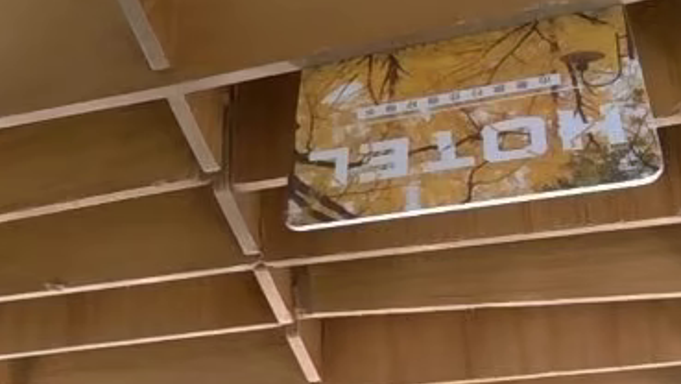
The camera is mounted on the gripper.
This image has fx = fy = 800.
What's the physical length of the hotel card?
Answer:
Probably 2.0in.
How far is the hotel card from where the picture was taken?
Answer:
Estimated at 4.7in.
